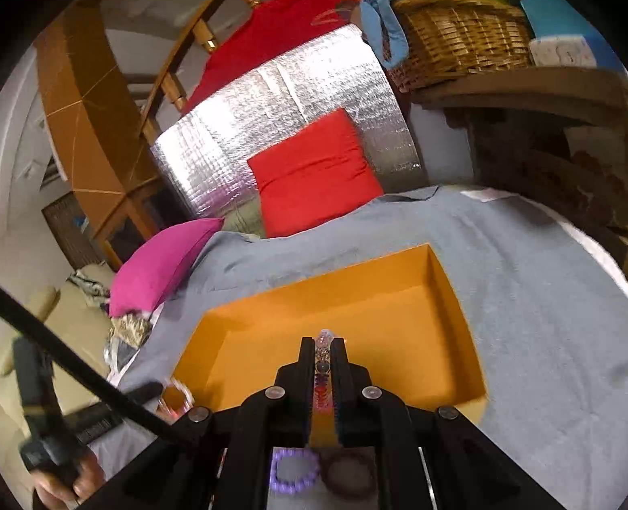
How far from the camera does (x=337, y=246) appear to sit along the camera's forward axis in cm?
51.7

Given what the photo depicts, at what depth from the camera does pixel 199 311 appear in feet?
1.821

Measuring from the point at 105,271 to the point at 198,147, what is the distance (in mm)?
768

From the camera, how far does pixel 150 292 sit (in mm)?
512

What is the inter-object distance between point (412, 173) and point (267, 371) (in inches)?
33.92

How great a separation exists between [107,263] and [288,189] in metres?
1.070

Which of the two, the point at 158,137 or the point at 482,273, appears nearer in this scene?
the point at 482,273

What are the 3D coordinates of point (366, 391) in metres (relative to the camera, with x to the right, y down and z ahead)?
(0.018, 0.046, 0.073)

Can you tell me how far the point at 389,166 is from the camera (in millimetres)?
876

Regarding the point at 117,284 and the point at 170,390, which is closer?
the point at 170,390

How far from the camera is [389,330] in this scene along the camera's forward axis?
0.271 m

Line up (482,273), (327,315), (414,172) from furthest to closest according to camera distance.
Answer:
1. (414,172)
2. (327,315)
3. (482,273)

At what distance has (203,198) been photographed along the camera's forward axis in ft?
3.361

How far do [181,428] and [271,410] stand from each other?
3.0cm

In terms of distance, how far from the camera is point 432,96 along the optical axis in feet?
1.728

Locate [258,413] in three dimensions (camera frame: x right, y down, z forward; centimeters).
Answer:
(-1.7, 4.7, 6.2)

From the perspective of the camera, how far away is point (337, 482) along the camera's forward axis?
0.146 metres
